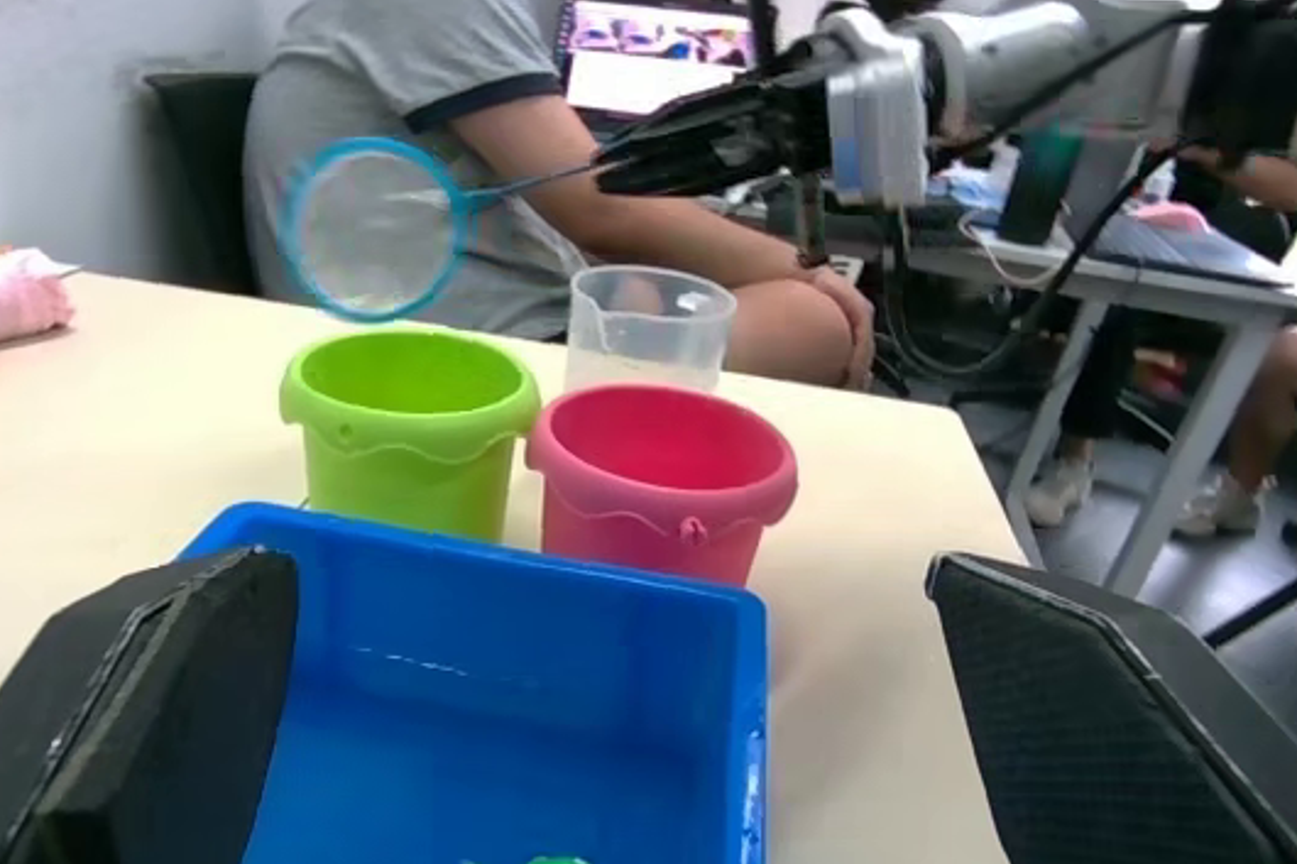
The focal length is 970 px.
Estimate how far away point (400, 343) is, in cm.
49.5
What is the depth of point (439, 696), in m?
0.365
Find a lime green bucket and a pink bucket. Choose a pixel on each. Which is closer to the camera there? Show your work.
Lime green bucket: at (407, 473), depth ≈ 42.4 cm
Pink bucket: at (683, 456), depth ≈ 48.3 cm
Comparison: 42.4 < 48.3
Closer: lime green bucket
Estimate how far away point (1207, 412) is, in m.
1.142
